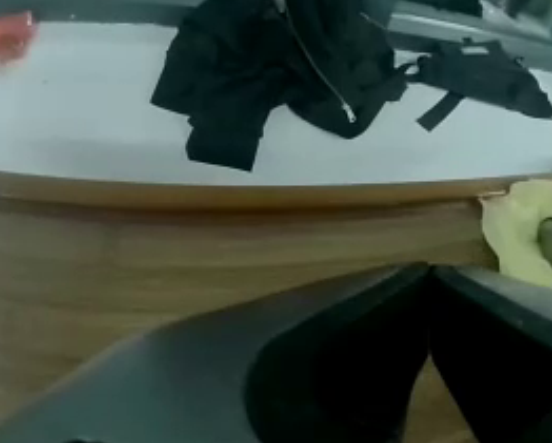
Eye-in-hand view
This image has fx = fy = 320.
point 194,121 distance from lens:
511 mm
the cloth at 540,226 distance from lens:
154 mm
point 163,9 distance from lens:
580 mm
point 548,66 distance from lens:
686 mm
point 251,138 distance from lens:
506 mm
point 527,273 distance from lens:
153 mm
